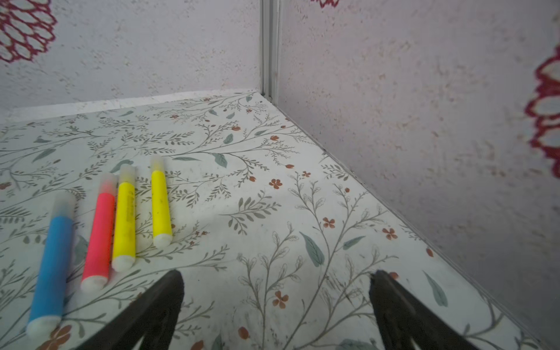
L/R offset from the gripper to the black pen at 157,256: no black pen in this image
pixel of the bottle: not found
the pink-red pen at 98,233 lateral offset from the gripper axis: left by 6.3 inches
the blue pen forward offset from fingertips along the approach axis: 1.8 inches
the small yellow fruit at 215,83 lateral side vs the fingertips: not visible
